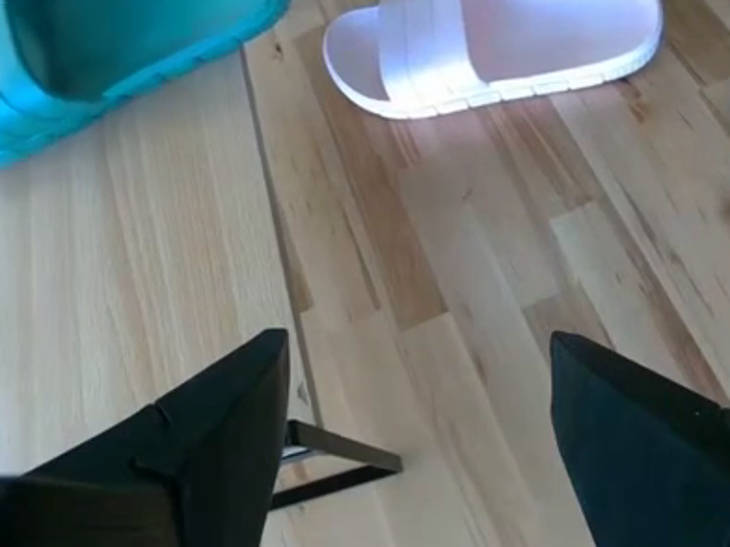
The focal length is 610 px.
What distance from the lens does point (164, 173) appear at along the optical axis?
342mm

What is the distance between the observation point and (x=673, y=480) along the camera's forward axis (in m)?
0.07

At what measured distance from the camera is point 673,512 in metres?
0.07

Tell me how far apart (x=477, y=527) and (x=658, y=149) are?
28.2 centimetres

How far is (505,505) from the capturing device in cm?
37.8

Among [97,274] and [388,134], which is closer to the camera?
[97,274]

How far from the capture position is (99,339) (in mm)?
321

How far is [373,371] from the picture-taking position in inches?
16.87

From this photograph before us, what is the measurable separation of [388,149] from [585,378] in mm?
404

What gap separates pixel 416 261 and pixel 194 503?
1.265 ft

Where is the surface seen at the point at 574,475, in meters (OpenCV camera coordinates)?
(0.033, 0.032, 0.095)

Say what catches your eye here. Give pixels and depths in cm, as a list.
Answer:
- board (110, 289): 32.8 cm

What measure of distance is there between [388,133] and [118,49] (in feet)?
0.70

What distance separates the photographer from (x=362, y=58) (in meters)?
0.51

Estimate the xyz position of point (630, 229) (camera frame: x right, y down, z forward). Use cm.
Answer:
(18.0, -3.0, 40.3)

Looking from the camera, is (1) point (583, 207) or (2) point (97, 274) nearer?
(2) point (97, 274)

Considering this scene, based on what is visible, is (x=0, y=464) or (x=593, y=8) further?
(x=593, y=8)

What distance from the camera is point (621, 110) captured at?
0.43m
